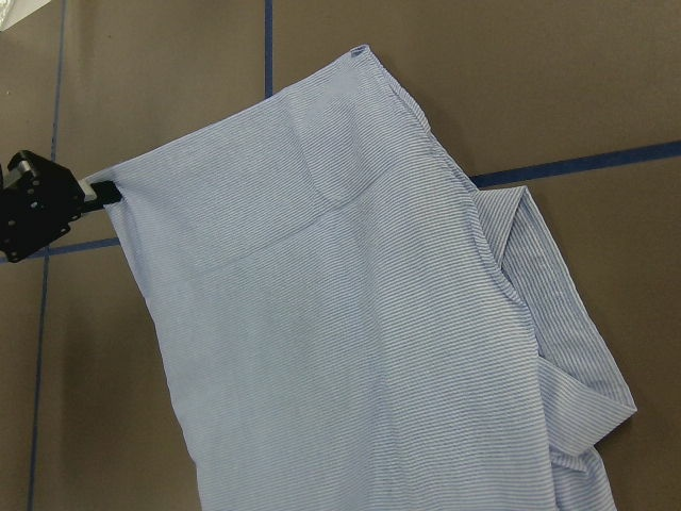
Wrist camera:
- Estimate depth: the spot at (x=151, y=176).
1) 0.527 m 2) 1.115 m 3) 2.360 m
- 1)
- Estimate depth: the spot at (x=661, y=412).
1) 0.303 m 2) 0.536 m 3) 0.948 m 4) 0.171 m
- 1)
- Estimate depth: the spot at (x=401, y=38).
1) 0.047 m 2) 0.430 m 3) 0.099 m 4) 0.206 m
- 2)
